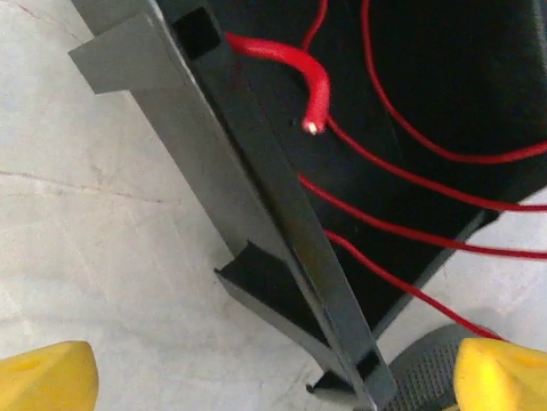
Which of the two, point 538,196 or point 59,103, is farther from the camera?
point 538,196

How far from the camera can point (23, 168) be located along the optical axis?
13.3 cm

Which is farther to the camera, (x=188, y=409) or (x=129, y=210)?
(x=188, y=409)

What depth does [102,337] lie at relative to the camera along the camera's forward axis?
157 mm

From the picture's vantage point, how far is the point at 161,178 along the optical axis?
0.519ft

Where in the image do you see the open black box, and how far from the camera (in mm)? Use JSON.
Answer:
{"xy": [460, 21], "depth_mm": 146}

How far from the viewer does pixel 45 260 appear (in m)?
0.142

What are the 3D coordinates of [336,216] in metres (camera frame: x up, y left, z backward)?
(-0.005, -0.028, -0.203)

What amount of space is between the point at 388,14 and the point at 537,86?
5.8cm

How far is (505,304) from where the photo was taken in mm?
313

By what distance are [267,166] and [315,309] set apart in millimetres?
39

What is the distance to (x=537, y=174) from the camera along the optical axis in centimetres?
16.6

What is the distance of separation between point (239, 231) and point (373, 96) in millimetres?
94

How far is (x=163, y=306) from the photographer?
6.61 inches

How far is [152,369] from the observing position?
0.557ft

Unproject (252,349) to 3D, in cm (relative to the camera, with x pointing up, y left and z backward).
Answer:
(-6.2, 0.9, -19.5)

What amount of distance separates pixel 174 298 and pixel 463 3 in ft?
0.469
